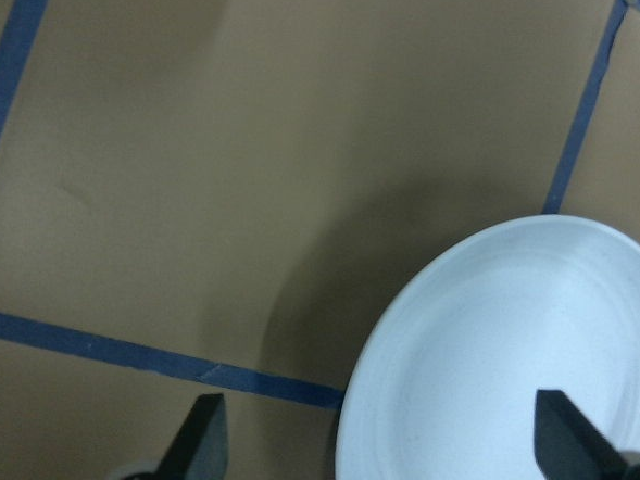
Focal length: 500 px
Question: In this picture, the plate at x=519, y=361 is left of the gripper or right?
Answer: right

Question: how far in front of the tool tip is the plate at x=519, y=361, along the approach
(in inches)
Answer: 4.5 in

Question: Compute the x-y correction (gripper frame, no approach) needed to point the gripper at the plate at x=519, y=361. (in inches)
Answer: right by 3.5 in, down by 1.3 in

